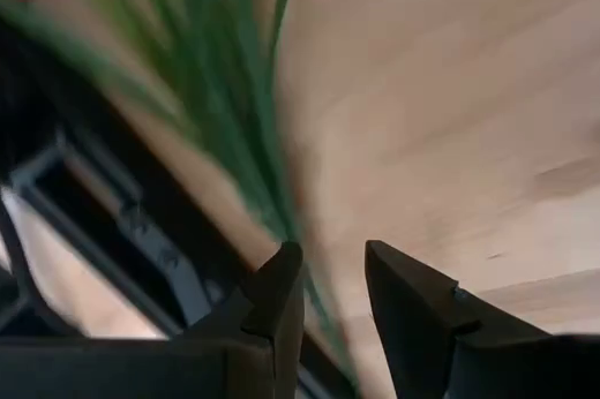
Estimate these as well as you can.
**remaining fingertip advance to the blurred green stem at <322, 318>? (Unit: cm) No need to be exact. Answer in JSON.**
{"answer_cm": 8}

